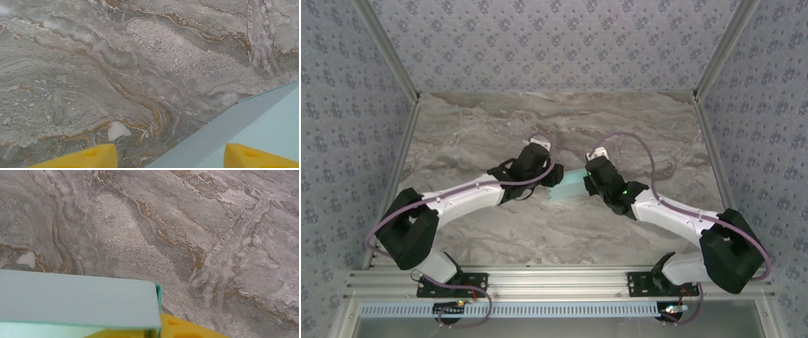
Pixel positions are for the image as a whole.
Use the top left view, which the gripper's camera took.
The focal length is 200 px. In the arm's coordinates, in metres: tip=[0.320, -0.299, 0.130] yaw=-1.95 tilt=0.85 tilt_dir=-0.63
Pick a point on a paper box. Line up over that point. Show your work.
Paper box: pixel (268, 126)
Spot straight below the gripper: (138, 156)
Error right in the picture ~ 0.062 m
Error up in the picture ~ 0.016 m
Picture right, in the arm's axes = (cos(yaw), sin(yaw)) = (cos(-1.95), sin(-1.95)) = (-0.370, -0.929)
Picture up, in the arm's axes = (-sin(yaw), cos(yaw)) = (0.929, -0.370)
Move = error right * picture right + error up * picture up = 0.062 * (-0.370, -0.929) + 0.016 * (0.929, -0.370) = (-0.008, -0.064) m
Goal = tip + move = (0.320, -0.299) + (-0.008, -0.064) = (0.312, -0.363) m
Length of the move = sqrt((-0.008)**2 + (-0.064)**2) = 0.064 m
Lined up already (within 0.02 m)? 0.064 >= 0.02, so no
